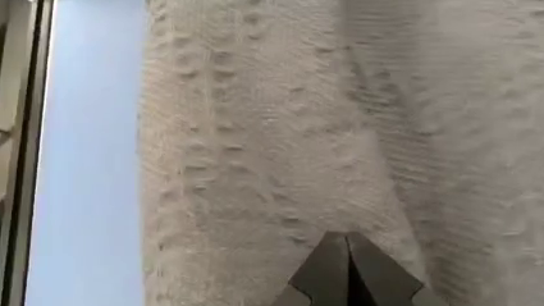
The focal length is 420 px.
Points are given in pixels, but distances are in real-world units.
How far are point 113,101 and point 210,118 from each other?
4.08 inches

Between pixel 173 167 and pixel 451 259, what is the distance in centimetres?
7.6

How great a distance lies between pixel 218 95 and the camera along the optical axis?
0.403 feet

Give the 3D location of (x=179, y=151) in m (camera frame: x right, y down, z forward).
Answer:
(-0.025, 0.000, 0.116)

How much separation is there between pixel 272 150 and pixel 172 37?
53 mm

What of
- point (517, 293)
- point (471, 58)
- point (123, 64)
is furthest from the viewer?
point (123, 64)

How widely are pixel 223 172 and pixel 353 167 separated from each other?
3.5 centimetres

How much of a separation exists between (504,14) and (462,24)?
1.3 centimetres

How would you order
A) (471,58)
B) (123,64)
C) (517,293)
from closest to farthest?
1. (517,293)
2. (471,58)
3. (123,64)

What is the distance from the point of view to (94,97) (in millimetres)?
213

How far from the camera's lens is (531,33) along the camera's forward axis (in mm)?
122

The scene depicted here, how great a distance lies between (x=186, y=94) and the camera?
0.12 meters

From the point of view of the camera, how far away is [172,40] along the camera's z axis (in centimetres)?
13.5

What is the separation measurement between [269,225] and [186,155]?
0.03m

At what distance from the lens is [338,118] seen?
11.6 centimetres

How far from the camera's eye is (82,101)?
21.6 cm

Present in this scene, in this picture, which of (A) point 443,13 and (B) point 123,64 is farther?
(B) point 123,64

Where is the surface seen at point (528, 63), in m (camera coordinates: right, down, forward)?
(0.075, -0.026, 0.118)

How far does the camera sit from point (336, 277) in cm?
7.6

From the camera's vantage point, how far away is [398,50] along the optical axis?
0.442ft

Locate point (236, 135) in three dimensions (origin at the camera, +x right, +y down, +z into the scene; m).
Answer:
(-0.010, -0.005, 0.116)

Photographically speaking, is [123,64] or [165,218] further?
[123,64]
